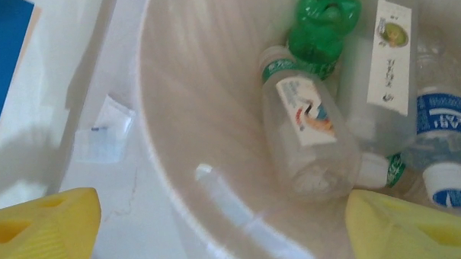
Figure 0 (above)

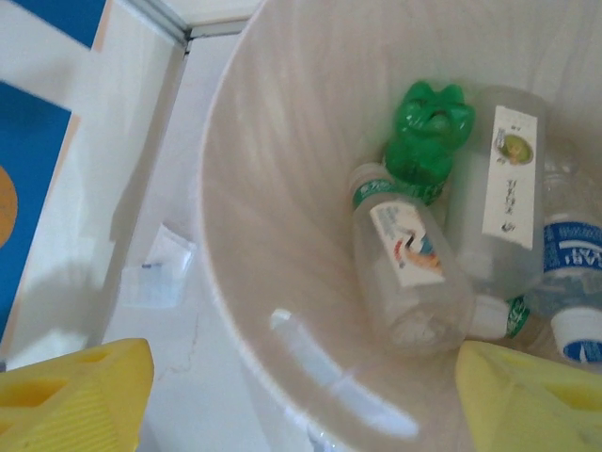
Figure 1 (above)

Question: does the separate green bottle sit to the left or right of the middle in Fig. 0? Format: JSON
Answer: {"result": "right"}

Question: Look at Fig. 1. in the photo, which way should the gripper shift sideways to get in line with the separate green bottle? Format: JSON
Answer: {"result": "right"}

